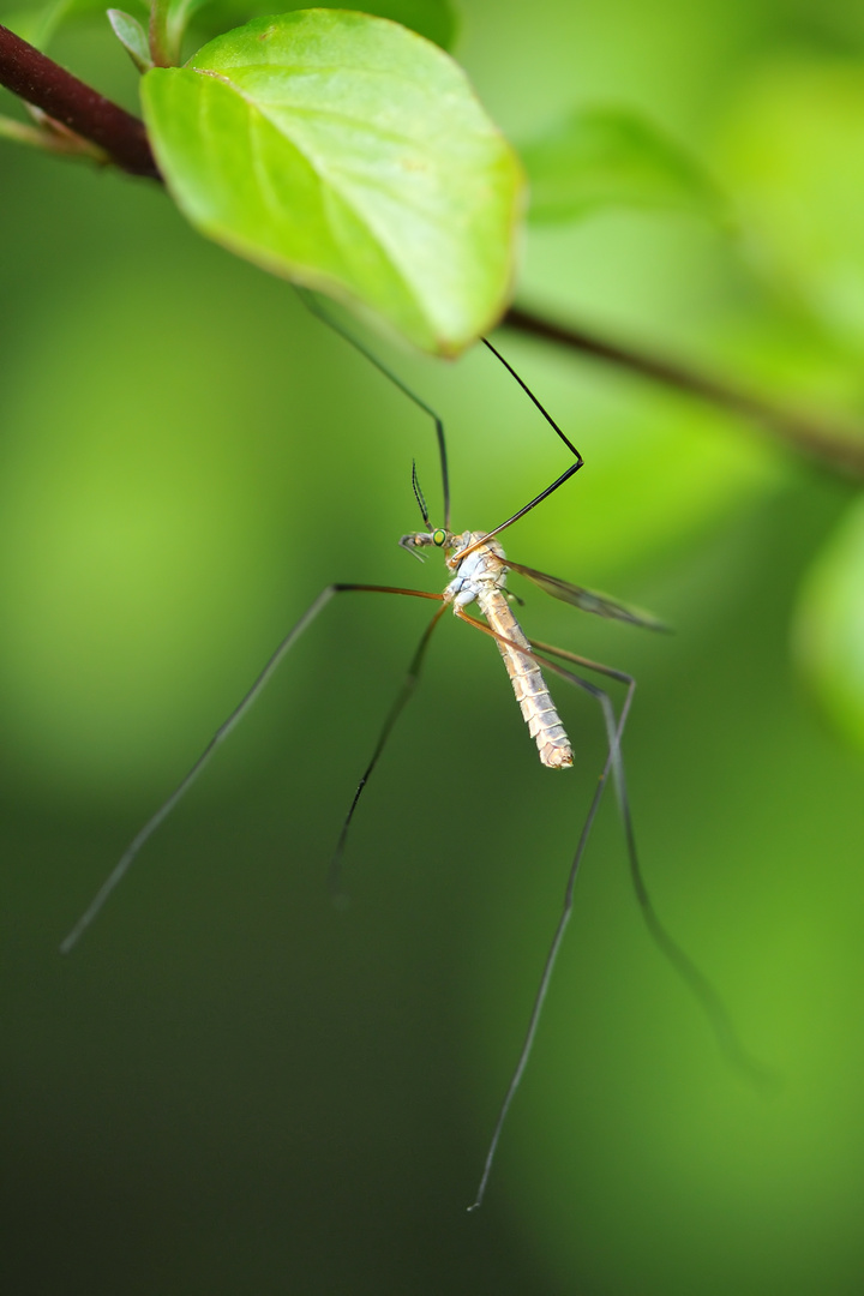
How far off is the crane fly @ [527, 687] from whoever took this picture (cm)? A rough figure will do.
The crane fly @ [527, 687] appears at a camera distance of 12 cm.

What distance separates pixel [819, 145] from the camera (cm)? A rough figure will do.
From where the picture was taken, pixel [819, 145] is about 15 cm away.

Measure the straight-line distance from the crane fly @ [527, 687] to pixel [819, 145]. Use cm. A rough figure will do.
Between the crane fly @ [527, 687] and pixel [819, 145], the distance is 7 cm.

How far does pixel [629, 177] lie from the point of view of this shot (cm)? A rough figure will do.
The camera is separated from pixel [629, 177] by 12 cm.

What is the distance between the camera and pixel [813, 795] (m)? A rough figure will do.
In camera coordinates, pixel [813, 795] has a depth of 0.18 m.

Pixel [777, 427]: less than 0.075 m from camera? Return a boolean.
False

